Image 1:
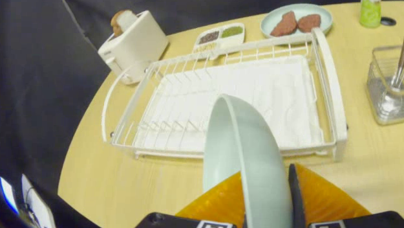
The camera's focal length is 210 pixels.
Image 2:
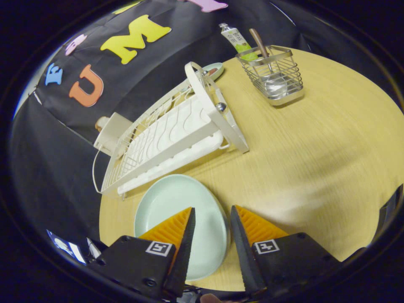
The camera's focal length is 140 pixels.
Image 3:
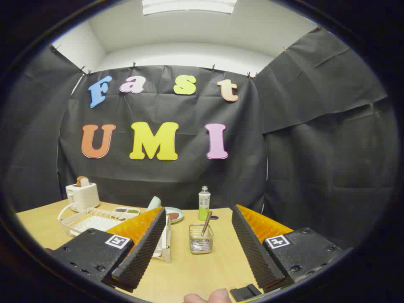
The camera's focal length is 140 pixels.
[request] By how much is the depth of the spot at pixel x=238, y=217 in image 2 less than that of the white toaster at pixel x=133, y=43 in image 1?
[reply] 433 millimetres
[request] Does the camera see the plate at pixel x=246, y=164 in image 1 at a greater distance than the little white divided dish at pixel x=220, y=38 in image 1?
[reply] no
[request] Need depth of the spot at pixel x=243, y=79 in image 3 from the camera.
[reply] 1151 millimetres
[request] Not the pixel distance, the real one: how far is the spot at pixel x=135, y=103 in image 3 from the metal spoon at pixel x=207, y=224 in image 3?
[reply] 1021 millimetres
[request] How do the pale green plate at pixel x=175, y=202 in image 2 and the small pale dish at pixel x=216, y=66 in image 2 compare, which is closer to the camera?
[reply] the pale green plate
